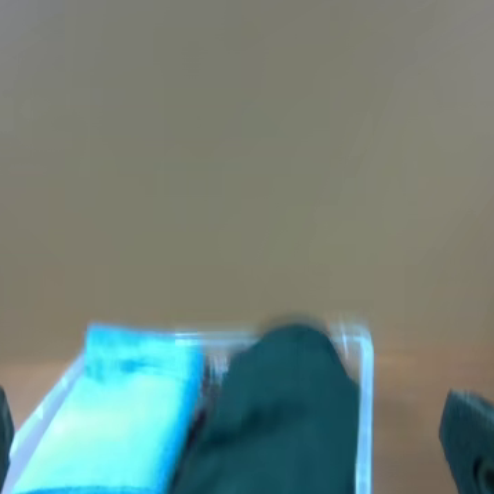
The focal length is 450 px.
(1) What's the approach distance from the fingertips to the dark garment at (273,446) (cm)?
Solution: 20.6 cm
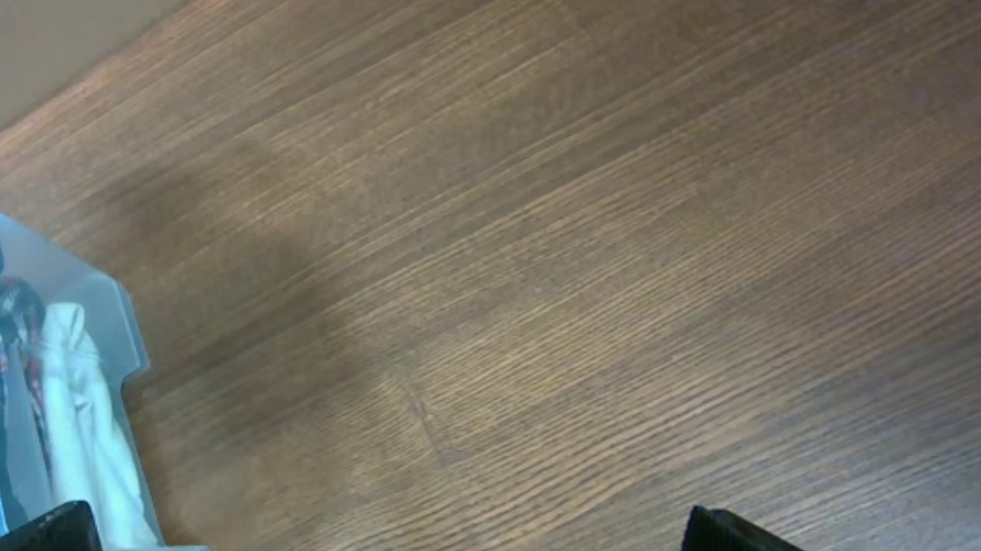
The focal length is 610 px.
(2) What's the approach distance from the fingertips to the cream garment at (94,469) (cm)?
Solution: 14.8 cm
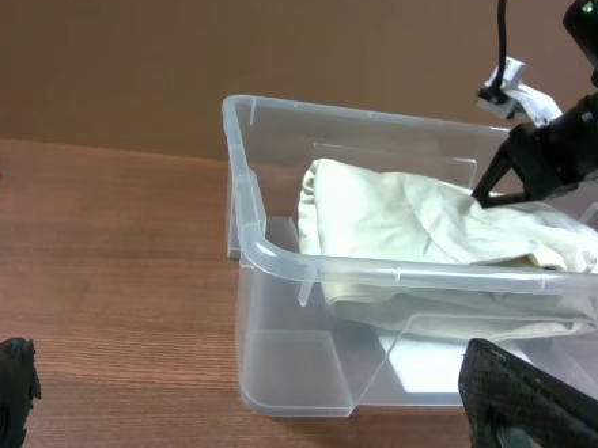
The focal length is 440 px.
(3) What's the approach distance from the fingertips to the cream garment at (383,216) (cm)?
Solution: 26.3 cm
